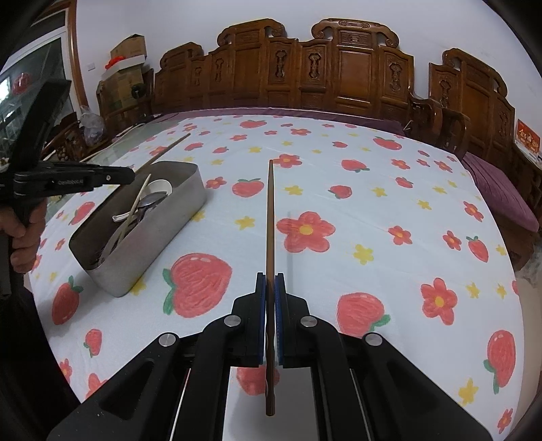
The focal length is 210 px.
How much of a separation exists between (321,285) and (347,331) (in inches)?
2.09

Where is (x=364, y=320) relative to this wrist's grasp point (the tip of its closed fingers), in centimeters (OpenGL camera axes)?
(8.5, -4.6, -3.4)

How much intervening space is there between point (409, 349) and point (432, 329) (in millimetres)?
36

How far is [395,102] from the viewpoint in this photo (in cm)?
85.2

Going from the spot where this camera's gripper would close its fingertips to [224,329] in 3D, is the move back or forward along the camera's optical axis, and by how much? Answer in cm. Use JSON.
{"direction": "back", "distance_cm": 5.6}

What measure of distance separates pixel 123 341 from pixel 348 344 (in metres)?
0.21

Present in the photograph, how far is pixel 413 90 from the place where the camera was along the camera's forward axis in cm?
76.4

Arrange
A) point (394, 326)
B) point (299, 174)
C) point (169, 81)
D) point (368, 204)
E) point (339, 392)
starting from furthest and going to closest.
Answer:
1. point (169, 81)
2. point (299, 174)
3. point (368, 204)
4. point (394, 326)
5. point (339, 392)

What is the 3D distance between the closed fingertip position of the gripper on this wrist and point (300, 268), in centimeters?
8.7

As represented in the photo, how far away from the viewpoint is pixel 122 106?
4.258 ft

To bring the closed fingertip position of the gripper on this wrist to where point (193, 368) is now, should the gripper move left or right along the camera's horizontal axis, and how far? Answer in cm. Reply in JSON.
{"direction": "left", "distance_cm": 2.5}

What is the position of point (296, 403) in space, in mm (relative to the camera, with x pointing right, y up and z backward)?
(20, -135, -118)

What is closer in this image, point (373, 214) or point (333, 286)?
point (333, 286)

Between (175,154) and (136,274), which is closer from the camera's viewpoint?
(136,274)

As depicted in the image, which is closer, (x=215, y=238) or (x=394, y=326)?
(x=394, y=326)

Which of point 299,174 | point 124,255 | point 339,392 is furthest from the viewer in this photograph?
point 299,174

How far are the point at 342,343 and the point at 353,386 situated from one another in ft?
0.07

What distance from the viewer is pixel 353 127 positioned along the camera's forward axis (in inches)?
20.43

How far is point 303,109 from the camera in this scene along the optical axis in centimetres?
108.0

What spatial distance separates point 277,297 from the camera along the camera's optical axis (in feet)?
0.32

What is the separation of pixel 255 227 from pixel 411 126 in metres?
0.96

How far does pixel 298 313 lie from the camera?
8.5 cm

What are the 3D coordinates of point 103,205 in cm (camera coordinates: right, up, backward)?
(-25.1, 3.5, -23.9)

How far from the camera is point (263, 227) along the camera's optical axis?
0.26 metres

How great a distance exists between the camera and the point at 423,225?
0.24m

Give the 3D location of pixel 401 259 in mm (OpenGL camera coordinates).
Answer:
(151, -35, -204)
